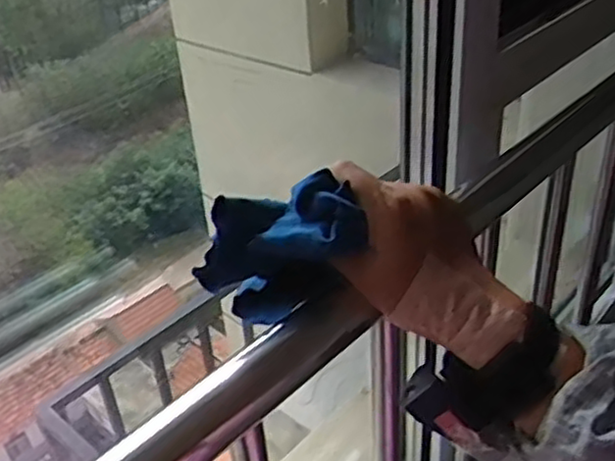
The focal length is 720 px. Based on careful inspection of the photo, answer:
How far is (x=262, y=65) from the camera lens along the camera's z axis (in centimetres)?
221.9

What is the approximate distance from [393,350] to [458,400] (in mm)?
80

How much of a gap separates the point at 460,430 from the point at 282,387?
0.114m

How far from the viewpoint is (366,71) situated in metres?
2.013

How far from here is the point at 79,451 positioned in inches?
50.33

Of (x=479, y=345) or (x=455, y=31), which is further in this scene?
(x=455, y=31)

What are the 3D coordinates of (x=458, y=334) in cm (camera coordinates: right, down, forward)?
(8.8, 6.1, 41.6)

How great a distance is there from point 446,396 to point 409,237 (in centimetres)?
10.1

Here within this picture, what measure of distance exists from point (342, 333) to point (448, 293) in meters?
0.067

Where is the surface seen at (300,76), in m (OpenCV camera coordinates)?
(-0.020, -0.457, 2.136)

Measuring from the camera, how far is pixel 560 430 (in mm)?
385

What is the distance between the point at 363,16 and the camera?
80.08 inches

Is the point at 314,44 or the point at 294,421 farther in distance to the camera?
the point at 314,44

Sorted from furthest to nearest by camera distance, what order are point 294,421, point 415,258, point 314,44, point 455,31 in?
point 314,44, point 294,421, point 455,31, point 415,258

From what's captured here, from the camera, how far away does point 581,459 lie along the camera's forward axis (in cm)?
37.7

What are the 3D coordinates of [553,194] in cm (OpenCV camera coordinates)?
(22.2, -3.2, 63.8)

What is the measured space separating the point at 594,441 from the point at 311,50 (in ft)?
5.845

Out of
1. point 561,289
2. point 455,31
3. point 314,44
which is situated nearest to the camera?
point 455,31

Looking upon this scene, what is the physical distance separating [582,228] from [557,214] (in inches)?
18.07

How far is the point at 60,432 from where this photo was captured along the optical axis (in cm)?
130.2

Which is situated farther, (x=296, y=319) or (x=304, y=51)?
(x=304, y=51)

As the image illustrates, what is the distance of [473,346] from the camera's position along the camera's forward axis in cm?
41.5

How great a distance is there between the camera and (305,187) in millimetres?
412
